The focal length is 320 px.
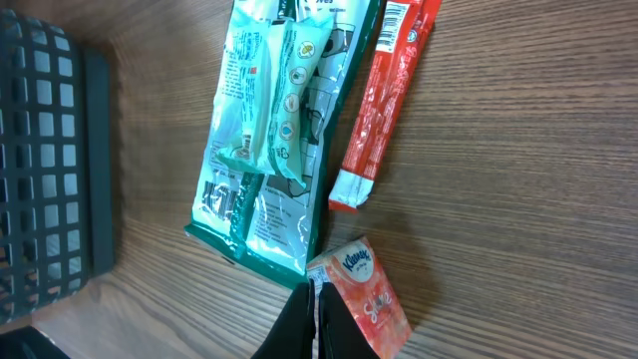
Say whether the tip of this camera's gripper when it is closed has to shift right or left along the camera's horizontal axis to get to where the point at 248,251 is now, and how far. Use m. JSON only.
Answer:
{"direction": "left", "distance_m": 0.059}

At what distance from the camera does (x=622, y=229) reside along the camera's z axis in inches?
6.33

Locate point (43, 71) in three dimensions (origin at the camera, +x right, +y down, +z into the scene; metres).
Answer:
(-0.308, -0.121, 0.362)

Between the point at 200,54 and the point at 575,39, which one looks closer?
the point at 575,39

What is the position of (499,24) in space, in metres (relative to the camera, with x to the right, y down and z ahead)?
(0.105, -0.088, 0.183)

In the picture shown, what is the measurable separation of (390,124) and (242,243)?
0.165 metres

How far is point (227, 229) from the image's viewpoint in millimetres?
292

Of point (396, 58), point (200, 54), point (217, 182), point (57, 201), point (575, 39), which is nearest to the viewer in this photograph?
point (575, 39)

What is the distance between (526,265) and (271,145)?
0.175 meters

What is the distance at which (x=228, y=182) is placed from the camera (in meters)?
0.285

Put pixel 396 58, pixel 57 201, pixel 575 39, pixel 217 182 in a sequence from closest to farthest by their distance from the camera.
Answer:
pixel 575 39, pixel 396 58, pixel 217 182, pixel 57 201

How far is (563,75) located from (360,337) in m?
0.184

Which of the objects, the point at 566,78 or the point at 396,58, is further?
the point at 396,58

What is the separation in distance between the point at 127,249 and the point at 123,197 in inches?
2.79

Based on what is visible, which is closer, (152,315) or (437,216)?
(437,216)

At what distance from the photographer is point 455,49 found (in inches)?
7.74

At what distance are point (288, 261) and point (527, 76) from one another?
20.7 centimetres

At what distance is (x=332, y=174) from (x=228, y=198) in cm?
10.0

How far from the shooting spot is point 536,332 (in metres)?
0.184

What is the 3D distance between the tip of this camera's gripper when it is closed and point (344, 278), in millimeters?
104

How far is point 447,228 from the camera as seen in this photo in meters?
0.207

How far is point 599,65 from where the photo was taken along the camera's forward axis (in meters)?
0.161

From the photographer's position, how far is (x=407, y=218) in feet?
0.723

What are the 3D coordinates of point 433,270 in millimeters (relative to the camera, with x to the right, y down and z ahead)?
(78, 61, 214)

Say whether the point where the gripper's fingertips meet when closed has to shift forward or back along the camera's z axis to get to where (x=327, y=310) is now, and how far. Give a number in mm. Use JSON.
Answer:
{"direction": "back", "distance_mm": 21}

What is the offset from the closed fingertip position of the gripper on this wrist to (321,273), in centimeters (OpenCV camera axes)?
(0.4, 2.3, 10.1)

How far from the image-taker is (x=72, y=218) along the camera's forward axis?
400mm
